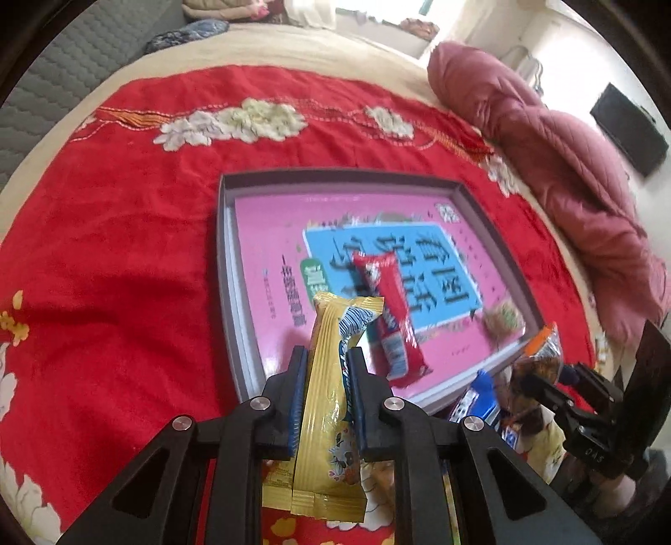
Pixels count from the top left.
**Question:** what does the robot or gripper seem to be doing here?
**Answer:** it seems to be moving packaged snacks into or out of a shallow box.

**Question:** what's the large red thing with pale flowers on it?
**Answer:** a floral cloth or bed cover

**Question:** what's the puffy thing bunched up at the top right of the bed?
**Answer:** a pink quilt

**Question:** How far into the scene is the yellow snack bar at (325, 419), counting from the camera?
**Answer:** approx. 8.7 centimetres

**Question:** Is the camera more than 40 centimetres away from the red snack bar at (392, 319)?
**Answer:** no

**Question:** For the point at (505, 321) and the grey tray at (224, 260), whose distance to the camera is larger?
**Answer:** the point at (505, 321)

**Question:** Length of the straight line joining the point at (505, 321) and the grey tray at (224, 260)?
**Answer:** approx. 25.2 centimetres

